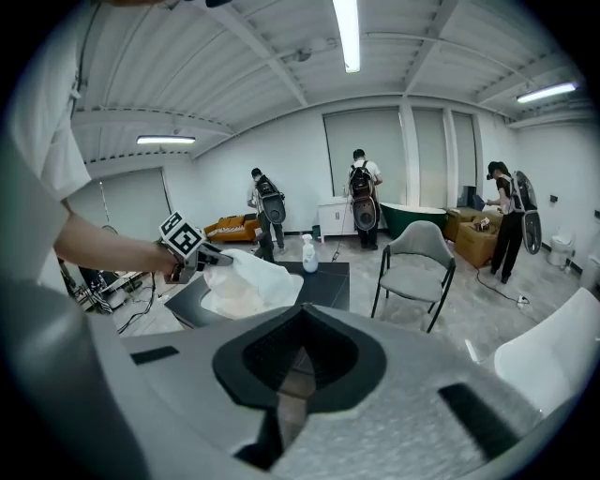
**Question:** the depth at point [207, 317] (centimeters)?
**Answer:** 44 cm

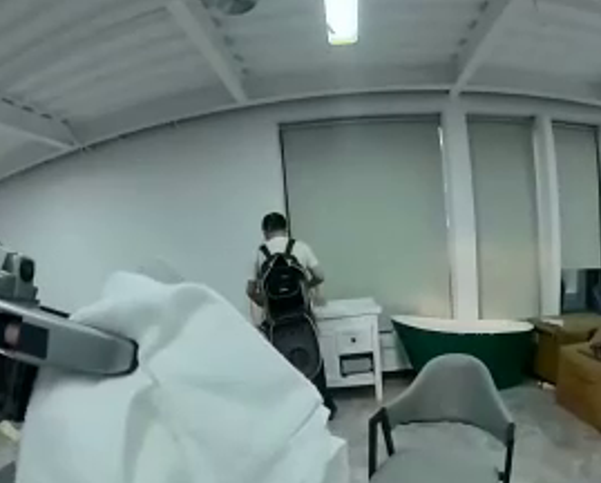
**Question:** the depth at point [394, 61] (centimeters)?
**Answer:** 289 cm

